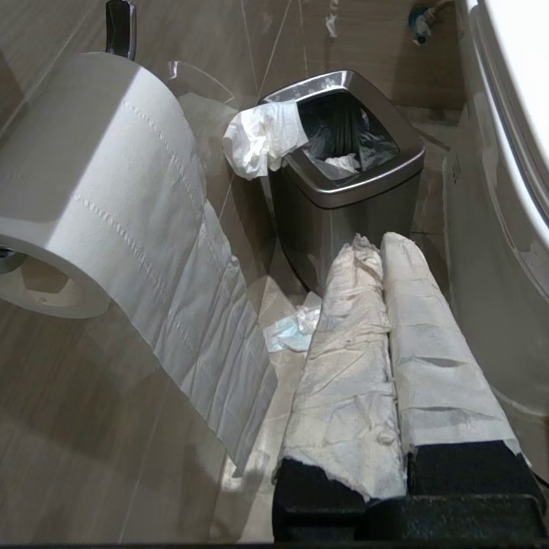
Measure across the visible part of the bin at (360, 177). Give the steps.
Physical size ≈ 21.3 cm
Edges: (271, 192), (421, 168)
Size in the image = √((421 − 271)² + (192 − 168)²) = 152 px
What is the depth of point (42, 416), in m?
0.307
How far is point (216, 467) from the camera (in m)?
0.674
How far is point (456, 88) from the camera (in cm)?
108.6
